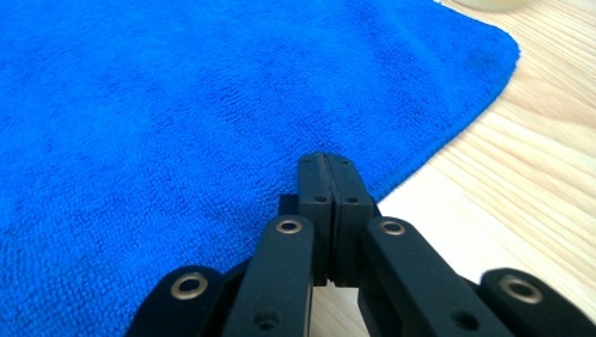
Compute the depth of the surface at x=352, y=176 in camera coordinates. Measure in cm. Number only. 9.2
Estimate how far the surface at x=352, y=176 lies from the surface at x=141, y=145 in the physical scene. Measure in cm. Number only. 9.8
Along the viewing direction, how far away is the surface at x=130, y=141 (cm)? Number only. 13.8
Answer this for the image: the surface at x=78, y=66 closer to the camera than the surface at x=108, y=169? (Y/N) N
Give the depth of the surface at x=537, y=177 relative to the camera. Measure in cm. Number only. 12.6
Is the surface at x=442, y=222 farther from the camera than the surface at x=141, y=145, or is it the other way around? surface at x=141, y=145
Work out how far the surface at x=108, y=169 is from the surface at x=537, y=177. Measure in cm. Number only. 17.9
